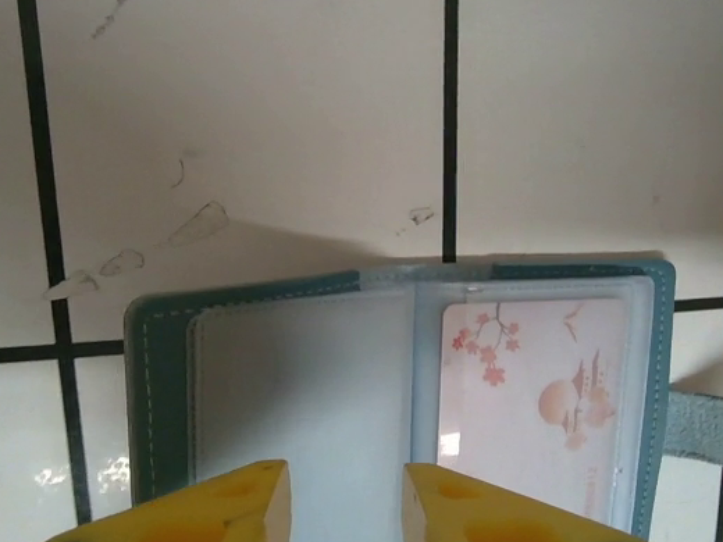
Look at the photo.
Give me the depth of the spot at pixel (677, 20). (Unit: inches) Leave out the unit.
6.2
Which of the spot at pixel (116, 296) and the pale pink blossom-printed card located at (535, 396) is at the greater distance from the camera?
pale pink blossom-printed card located at (535, 396)
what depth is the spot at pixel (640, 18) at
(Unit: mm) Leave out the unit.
155
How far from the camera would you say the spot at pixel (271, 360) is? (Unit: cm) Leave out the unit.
12.7
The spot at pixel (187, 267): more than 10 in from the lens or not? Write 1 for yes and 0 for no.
0
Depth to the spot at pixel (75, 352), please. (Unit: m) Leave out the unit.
0.131
